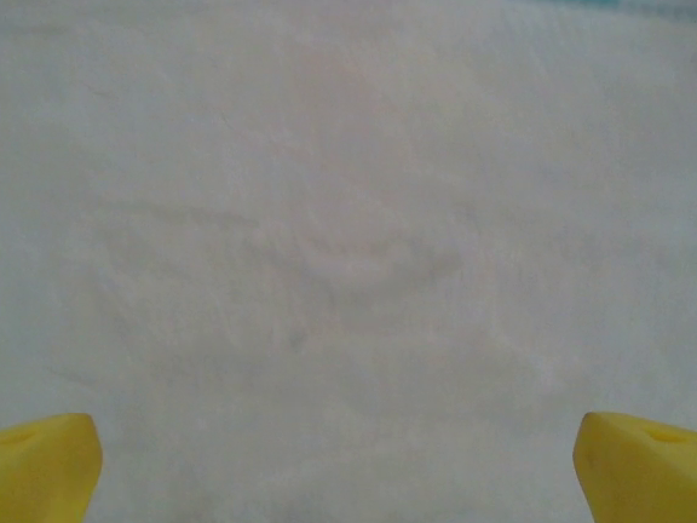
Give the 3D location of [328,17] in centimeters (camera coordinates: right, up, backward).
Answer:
(-1.3, 16.4, -31.7)

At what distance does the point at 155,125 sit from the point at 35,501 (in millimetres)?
216

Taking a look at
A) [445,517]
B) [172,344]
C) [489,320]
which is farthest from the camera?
[489,320]

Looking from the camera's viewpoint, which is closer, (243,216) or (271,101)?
(243,216)

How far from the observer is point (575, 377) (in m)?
0.203

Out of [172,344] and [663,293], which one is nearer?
[172,344]

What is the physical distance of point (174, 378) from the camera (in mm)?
185

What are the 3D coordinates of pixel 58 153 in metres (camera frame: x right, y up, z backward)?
(-0.148, 0.055, -0.235)

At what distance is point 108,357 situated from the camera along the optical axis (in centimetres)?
18.6

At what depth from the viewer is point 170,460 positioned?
6.66 inches

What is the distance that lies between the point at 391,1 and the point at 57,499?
13.72 inches

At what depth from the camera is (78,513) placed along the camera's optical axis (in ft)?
0.280

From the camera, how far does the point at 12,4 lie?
292 millimetres

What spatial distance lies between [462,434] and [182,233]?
14.9 cm

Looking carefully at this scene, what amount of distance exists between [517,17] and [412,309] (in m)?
0.251

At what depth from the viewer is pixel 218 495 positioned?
0.165 metres

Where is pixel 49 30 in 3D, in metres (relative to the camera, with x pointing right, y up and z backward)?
(-0.184, 0.141, -0.282)

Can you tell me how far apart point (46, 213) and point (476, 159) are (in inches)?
8.61

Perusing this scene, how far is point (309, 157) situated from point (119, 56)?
137mm

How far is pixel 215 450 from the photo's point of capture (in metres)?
0.173

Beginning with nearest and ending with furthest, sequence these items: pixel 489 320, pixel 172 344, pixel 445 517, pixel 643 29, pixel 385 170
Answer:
pixel 445 517, pixel 172 344, pixel 489 320, pixel 385 170, pixel 643 29

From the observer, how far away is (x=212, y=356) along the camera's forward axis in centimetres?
19.0
